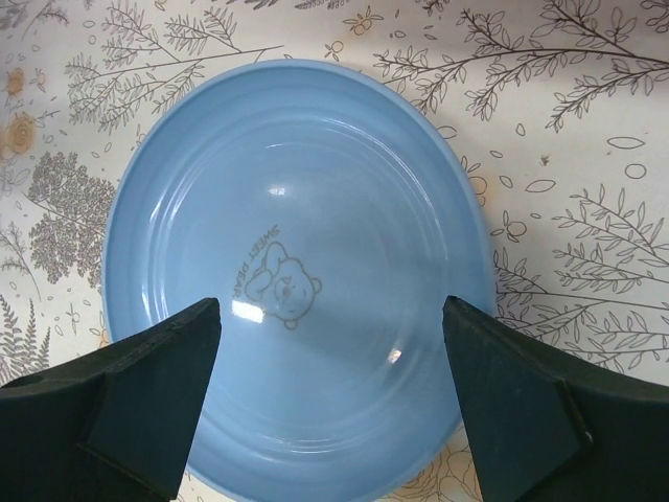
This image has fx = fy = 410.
In the photo, the blue plate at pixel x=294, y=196 is found to the left of the gripper.
Projected onto the approach axis, the distance from the fingertips to the blue plate comes to seventy-two millimetres.
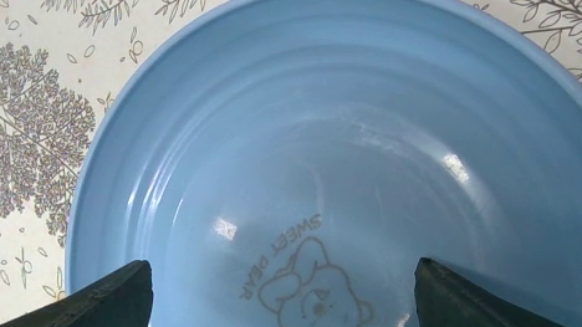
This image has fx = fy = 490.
In the photo, the blue plate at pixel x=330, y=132 is found to the right of the gripper.
Projected onto the approach axis, the distance from the fingertips to the blue plate comes to forty-eight millimetres.
